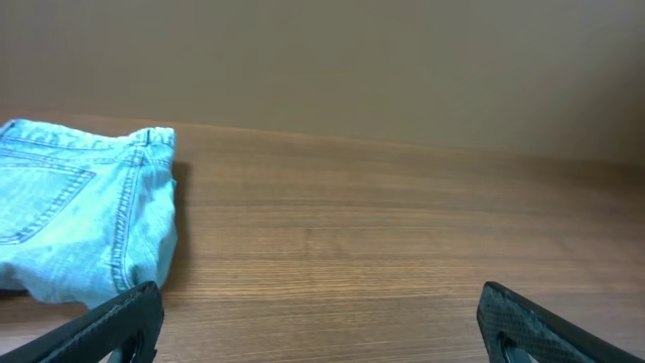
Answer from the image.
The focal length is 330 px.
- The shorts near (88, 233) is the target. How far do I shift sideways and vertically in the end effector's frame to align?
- left 19.0 centimeters, down 8.1 centimeters
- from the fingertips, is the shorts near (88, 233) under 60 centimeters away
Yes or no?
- yes
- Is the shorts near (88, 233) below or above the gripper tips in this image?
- above
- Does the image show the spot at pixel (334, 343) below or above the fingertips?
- below
